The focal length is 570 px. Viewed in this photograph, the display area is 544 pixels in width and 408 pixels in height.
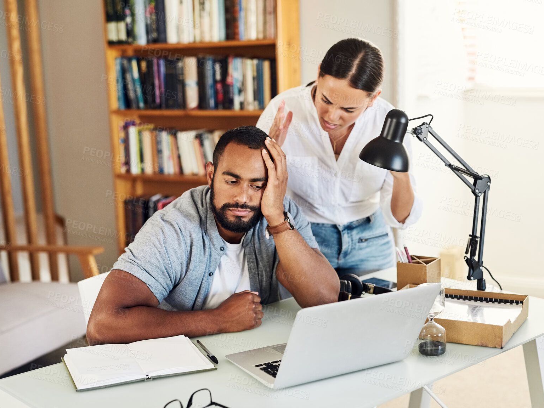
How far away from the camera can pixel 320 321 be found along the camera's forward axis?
1046 millimetres

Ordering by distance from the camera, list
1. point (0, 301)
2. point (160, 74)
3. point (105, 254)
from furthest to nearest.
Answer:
point (105, 254)
point (160, 74)
point (0, 301)

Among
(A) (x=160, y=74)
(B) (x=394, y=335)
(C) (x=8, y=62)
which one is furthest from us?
(C) (x=8, y=62)

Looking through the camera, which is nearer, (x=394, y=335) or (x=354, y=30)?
(x=394, y=335)

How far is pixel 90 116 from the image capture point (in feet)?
12.2

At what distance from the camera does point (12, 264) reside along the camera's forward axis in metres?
3.12

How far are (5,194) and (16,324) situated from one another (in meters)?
1.10

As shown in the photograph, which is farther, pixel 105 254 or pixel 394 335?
pixel 105 254

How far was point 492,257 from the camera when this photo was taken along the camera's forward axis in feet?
12.8

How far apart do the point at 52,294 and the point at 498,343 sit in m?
2.03

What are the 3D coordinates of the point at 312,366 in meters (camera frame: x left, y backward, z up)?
(-0.08, -1.12, -0.32)

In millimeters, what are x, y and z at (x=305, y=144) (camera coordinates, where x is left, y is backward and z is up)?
(-119, -2066, 215)

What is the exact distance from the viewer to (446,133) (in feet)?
11.7

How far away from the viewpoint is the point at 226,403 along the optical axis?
109 cm

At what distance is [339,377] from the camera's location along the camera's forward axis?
119cm

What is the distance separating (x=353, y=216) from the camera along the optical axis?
2.10 meters

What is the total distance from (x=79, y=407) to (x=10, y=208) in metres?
2.45

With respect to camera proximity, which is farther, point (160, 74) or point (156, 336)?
point (160, 74)

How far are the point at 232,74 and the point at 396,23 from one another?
86cm

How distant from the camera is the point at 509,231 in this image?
3819 millimetres

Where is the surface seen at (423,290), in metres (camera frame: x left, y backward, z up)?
(-0.30, -1.14, -0.17)

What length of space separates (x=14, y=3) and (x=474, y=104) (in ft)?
9.35

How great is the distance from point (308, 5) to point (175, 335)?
2.14 metres
